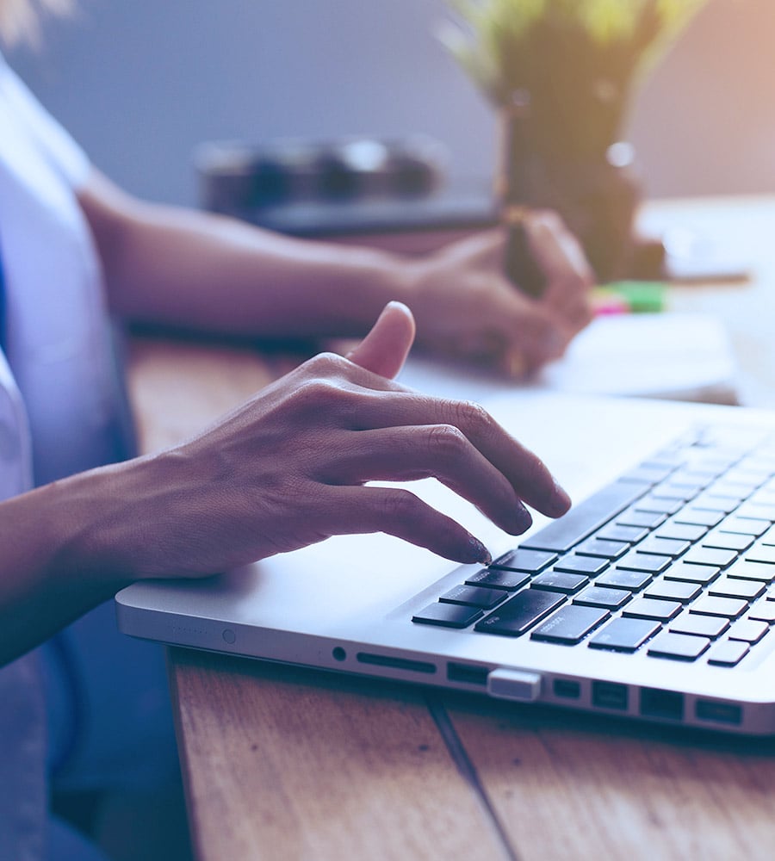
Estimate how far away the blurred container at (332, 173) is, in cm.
139.5
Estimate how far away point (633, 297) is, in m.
1.002
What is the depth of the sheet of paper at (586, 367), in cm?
81.6
